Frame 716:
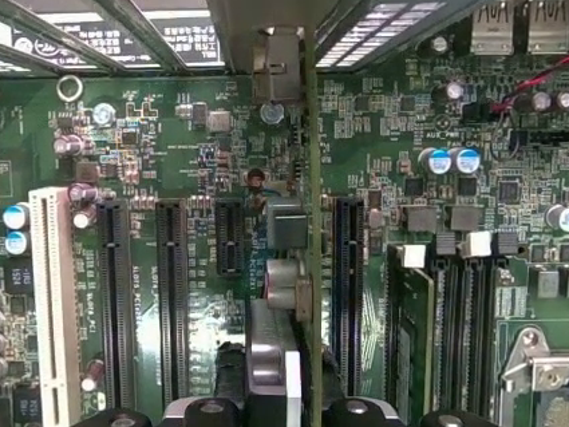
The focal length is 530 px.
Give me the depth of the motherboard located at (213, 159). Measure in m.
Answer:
0.182 m
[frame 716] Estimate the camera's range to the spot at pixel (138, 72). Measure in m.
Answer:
0.176 m
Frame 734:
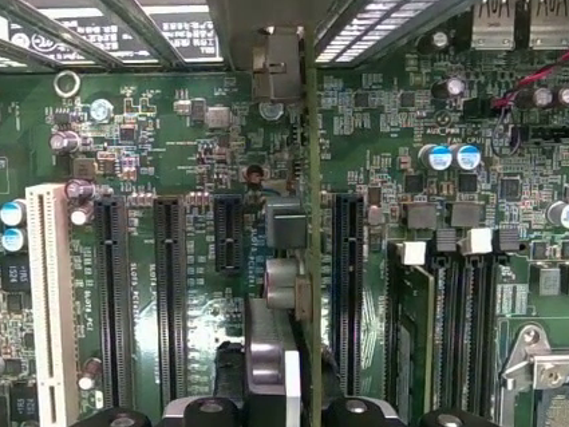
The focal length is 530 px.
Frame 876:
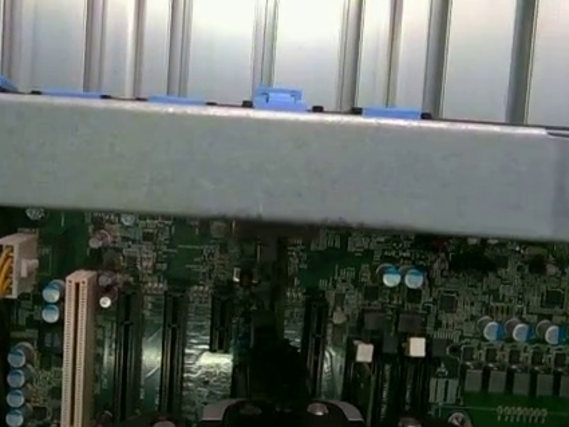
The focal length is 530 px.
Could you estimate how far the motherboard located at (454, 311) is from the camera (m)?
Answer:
0.239 m
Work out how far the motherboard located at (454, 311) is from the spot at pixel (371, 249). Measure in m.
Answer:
0.046 m
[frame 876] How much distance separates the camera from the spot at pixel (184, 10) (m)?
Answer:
0.238 m
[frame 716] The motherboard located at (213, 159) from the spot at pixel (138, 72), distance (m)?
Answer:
0.039 m
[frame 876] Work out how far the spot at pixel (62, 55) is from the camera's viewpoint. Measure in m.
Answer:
0.233 m
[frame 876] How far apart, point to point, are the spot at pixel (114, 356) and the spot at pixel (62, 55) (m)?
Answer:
0.139 m
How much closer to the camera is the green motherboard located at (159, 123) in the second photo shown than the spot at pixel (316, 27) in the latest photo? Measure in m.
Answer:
0.065 m
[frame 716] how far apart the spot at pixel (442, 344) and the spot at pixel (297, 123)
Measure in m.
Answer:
0.095 m
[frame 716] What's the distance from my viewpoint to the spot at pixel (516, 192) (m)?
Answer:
0.191 m
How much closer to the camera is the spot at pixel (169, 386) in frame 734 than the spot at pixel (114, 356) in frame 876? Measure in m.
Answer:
0.041 m
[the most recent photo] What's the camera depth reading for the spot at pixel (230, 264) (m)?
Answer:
0.230 m
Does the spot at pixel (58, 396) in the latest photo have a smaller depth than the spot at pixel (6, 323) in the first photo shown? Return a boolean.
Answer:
False
